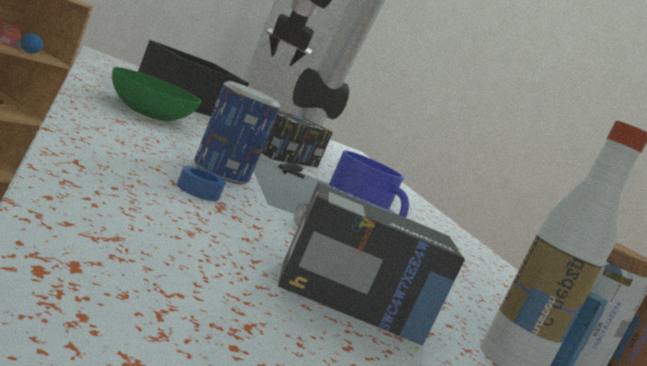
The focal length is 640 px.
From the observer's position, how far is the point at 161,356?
349 mm

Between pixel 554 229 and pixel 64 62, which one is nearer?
pixel 554 229

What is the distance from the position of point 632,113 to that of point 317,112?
2.831 meters

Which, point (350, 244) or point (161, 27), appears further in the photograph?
point (161, 27)

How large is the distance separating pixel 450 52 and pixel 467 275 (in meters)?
3.526

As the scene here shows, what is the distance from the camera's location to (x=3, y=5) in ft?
6.417

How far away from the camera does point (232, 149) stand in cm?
76.2

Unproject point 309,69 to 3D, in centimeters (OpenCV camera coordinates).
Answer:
(-3.0, -23.8, 134.5)

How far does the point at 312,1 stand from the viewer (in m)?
1.480

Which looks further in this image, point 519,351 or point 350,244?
point 519,351

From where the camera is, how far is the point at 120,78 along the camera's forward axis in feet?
2.995

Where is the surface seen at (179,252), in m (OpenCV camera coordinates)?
(-0.112, 0.054, 0.500)

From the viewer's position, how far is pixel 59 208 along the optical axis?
48.4 cm

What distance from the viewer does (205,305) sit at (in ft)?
1.414

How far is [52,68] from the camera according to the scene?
1923 mm

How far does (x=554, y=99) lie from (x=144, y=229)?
3655 millimetres

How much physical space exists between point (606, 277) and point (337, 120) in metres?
4.015

